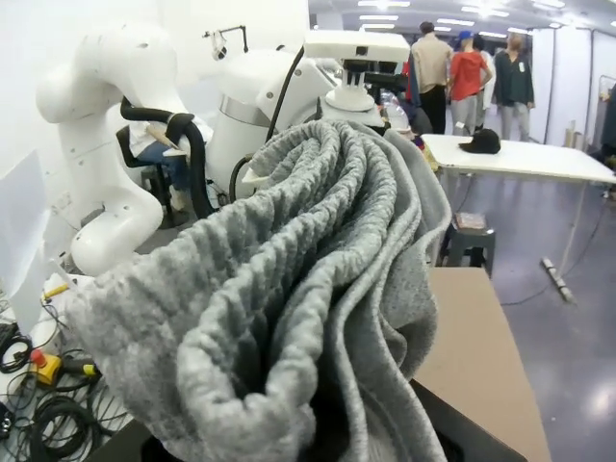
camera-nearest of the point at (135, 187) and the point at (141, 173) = The point at (135, 187).
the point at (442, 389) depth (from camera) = 21 inches.
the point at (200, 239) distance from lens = 3 inches.
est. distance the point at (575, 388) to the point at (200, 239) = 77 inches.
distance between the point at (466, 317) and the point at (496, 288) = 64 inches.
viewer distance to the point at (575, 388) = 50 inches.
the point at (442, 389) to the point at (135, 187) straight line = 29 inches.
